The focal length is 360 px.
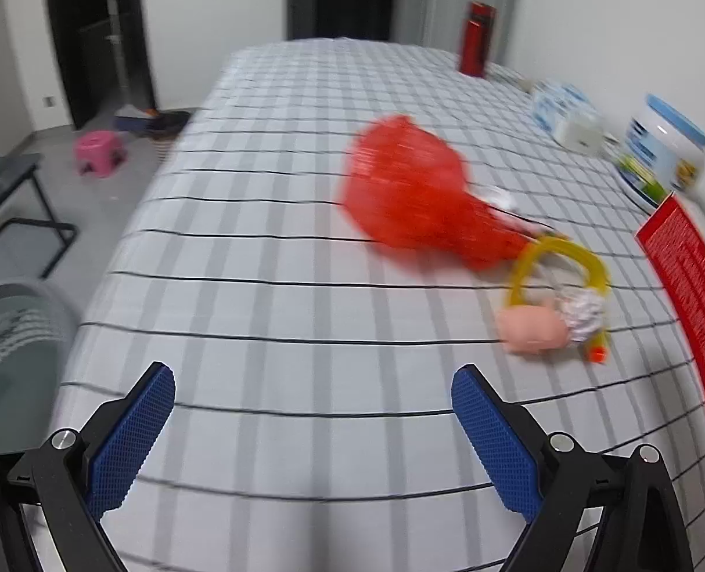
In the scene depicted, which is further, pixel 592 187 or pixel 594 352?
pixel 592 187

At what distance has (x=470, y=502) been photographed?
0.16 m

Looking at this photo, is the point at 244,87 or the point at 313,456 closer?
the point at 313,456

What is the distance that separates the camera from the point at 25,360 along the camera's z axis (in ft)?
0.92

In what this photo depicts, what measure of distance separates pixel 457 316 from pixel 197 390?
0.17 meters

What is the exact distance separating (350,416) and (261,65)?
0.69m

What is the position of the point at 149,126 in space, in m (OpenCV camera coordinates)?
(-1.021, -0.815, 1.469)

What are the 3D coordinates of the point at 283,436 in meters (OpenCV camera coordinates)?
(-0.035, 0.080, 0.174)

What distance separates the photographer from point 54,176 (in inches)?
60.85

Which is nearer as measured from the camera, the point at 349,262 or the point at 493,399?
the point at 493,399

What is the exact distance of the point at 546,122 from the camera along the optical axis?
1.689 ft

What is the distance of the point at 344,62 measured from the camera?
65.0 cm

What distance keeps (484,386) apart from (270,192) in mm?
263

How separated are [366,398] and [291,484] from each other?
0.06 m

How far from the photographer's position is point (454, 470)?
6.68 inches

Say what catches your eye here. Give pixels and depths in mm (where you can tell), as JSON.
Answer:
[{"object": "table", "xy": [285, 239], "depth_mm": 270}, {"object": "red bottle", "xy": [477, 39], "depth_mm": 632}, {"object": "yellow ring", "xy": [561, 265]}, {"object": "pink wad", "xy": [532, 329], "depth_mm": 201}, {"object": "blue-lidded jar", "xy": [665, 149]}, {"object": "tissue pack", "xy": [567, 112], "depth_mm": 443}]

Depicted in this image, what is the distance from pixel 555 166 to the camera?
16.75 inches

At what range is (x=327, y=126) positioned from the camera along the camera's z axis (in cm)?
41.3
